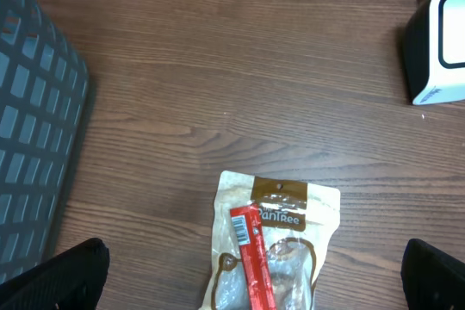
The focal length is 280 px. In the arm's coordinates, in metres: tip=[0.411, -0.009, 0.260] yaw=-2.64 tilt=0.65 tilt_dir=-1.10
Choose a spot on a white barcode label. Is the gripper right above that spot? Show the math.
White barcode label: pixel (238, 220)
Where the gripper would land: (244, 224)
Error right in the picture ≈ -0.007 m
Error up in the picture ≈ 0.005 m
Picture right, in the arm's axes = (cos(yaw), sin(yaw)) = (cos(-2.64), sin(-2.64)) = (-0.877, -0.481)
Picture up, in the arm's axes = (-sin(yaw), cos(yaw)) = (0.481, -0.877)
Move = error right × picture right + error up × picture up = -0.007 × (-0.877, -0.481) + 0.005 × (0.481, -0.877) = (0.009, -0.001) m
Target = tip + move = (0.411, -0.009) + (0.009, -0.001) = (0.420, -0.010) m
Length of the move = √(0.009² + (-0.001)²) = 0.009 m
Lined up (within 0.02 m)? 0.009 < 0.02, so yes
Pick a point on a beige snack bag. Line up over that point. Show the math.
Beige snack bag: pixel (299, 205)
Where the gripper would land: (244, 224)
Error right in the picture ≈ 0.068 m
Error up in the picture ≈ 0.023 m
Picture right, in the arm's axes = (cos(yaw), sin(yaw)) = (cos(-2.64), sin(-2.64)) = (-0.877, -0.481)
Picture up, in the arm's axes = (-sin(yaw), cos(yaw)) = (0.481, -0.877)
Move = error right × picture right + error up × picture up = 0.068 × (-0.877, -0.481) + 0.023 × (0.481, -0.877) = (-0.049, -0.053) m
Target = tip + move = (0.411, -0.009) + (-0.049, -0.053) = (0.362, -0.062) m
Length of the move = √((-0.049)² + (-0.053)²) = 0.072 m
Lined up to begin with (within 0.02 m)? 0.072 ≥ 0.02, so no
